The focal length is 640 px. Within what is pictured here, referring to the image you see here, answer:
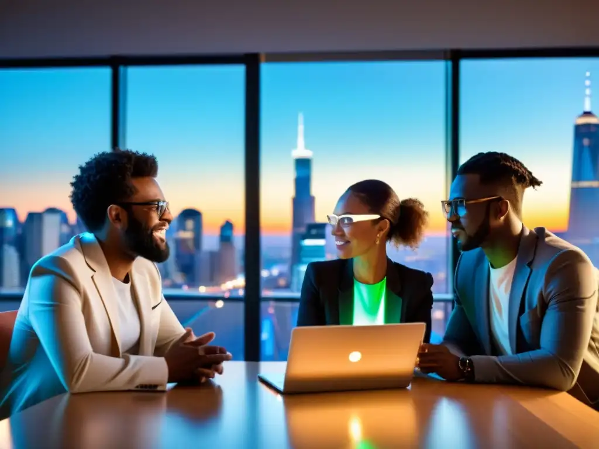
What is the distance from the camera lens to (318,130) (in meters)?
5.04

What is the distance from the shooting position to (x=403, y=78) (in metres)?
5.03

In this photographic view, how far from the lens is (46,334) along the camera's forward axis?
206cm

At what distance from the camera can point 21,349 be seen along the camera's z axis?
2.26m

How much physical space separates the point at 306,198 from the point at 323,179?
200mm

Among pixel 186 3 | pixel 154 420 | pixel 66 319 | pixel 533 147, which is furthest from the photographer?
pixel 533 147

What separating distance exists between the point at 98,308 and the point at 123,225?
356 mm

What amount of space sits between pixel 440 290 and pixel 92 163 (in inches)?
128

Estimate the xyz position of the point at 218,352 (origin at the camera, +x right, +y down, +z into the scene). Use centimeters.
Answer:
(-27, 43, 215)

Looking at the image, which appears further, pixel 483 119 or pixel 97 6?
pixel 483 119

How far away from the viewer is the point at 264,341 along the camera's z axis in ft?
16.8

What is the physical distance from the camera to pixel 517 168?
266cm

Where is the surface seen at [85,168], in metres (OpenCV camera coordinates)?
(-0.86, -0.22, 2.59)

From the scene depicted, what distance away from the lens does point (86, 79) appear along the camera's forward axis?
5.17m

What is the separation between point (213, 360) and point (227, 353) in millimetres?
60

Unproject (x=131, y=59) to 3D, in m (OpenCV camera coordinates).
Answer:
(-1.30, -1.28, 5.00)

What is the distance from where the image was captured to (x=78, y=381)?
1.96 meters

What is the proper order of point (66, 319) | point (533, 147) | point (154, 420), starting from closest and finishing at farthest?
point (154, 420), point (66, 319), point (533, 147)

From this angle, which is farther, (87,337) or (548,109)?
(548,109)

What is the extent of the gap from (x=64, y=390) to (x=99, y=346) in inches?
7.0

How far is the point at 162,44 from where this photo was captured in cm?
462

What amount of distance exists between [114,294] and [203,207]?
2795 millimetres

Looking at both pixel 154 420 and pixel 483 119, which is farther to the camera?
pixel 483 119
